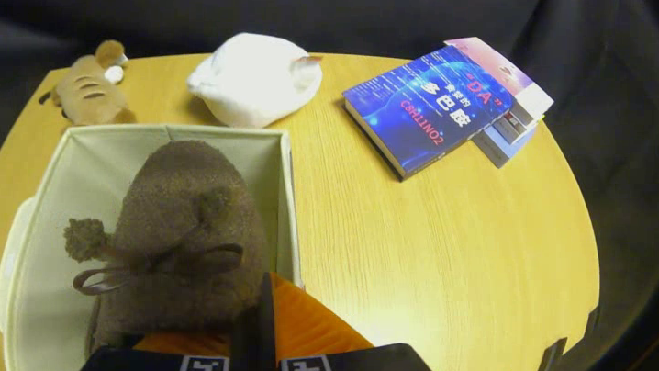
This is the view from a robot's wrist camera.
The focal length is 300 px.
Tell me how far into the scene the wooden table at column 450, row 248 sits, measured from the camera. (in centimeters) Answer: 38.3
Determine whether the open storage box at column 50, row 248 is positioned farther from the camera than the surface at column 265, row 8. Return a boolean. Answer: False
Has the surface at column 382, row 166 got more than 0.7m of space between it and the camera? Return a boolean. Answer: False
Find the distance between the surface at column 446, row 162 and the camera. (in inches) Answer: 18.2
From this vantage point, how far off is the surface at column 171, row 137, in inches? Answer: 8.1
